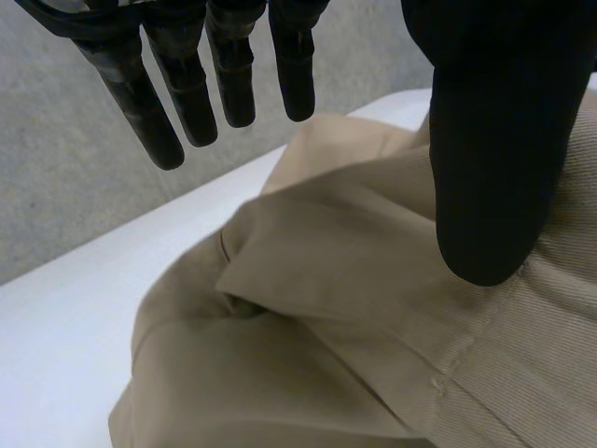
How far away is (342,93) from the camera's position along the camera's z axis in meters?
0.91

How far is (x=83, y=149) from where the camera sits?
0.64m

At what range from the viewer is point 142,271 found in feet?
1.71

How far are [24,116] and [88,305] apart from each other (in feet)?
1.12

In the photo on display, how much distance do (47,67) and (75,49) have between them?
0.05 metres

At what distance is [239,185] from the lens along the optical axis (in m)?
0.70

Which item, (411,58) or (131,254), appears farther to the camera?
(411,58)

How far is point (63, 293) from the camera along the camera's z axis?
53.1 centimetres

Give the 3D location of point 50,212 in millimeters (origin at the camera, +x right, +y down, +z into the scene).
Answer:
(-434, -26, 634)

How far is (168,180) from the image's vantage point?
2.396ft

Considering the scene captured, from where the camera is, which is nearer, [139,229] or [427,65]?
[139,229]

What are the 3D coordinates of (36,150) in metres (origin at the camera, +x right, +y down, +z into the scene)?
(-0.437, -0.127, 0.604)

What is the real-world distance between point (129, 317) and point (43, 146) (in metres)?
0.38

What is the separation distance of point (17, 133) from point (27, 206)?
12.1 cm

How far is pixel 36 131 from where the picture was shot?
0.60m

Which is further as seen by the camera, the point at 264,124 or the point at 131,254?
the point at 264,124

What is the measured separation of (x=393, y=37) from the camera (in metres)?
0.96
